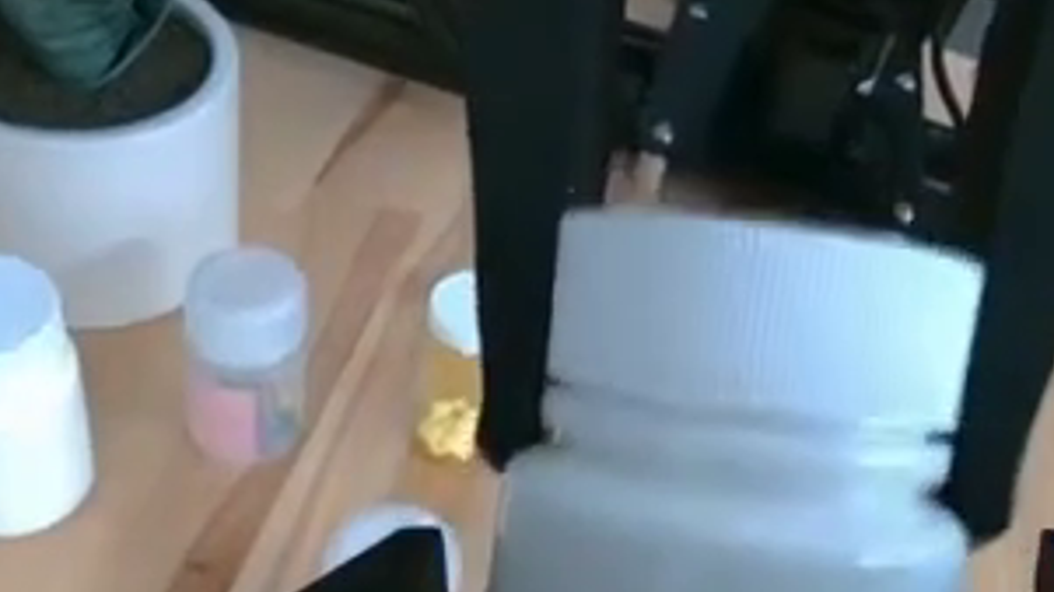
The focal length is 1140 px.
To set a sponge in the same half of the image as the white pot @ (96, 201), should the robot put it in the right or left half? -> left
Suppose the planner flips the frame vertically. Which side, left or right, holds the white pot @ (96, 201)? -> left
